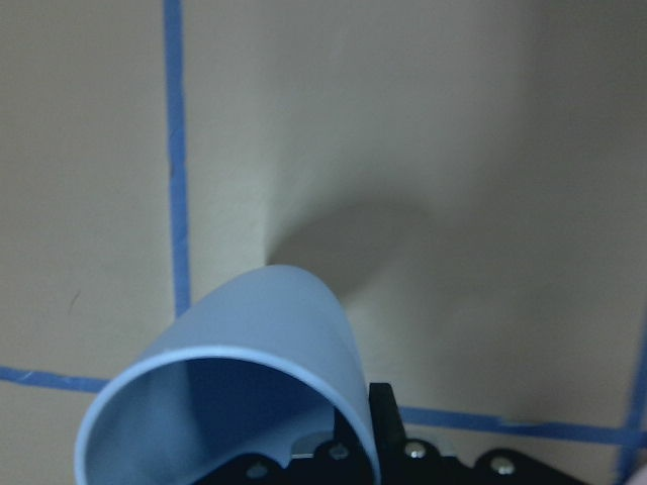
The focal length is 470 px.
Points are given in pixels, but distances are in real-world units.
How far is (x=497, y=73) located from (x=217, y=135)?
0.453 feet

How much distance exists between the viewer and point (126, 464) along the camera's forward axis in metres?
0.131

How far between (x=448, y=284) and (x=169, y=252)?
0.151m

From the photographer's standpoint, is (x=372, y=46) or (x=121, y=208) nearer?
(x=372, y=46)

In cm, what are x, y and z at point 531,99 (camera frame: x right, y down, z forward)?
(9.3, -6.6, 21.2)

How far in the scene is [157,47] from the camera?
23.6 centimetres

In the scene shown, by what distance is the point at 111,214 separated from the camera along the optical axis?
26.0 centimetres

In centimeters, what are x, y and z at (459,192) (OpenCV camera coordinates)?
(6.4, -2.5, 22.7)

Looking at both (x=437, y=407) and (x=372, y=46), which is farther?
(x=437, y=407)

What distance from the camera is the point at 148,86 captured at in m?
0.241

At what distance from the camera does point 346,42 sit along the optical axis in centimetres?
22.0

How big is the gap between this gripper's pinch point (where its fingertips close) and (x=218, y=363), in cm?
6.3

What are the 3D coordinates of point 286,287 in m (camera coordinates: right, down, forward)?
(-0.015, 0.016, 0.172)

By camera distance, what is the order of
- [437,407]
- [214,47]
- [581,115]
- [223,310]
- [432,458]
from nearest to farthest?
1. [432,458]
2. [223,310]
3. [581,115]
4. [214,47]
5. [437,407]

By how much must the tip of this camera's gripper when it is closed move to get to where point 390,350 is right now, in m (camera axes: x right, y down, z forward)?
(0.022, -0.001, 0.090)

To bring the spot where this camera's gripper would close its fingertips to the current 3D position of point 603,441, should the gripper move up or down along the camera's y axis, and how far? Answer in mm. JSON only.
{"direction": "down", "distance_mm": 44}

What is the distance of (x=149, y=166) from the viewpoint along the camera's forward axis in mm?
250

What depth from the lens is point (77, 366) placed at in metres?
0.285

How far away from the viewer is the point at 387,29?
21.6 cm

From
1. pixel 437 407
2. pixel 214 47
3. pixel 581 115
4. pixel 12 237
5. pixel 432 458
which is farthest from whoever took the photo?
pixel 12 237

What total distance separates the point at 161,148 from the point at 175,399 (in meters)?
0.141

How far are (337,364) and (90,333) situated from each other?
0.208 m

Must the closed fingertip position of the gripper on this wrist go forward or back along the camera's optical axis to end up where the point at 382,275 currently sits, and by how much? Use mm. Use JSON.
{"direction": "forward", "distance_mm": 82}

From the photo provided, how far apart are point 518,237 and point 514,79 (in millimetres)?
74

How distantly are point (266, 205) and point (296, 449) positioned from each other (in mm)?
145

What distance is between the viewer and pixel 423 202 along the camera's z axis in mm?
231

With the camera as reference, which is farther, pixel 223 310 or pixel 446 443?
pixel 446 443
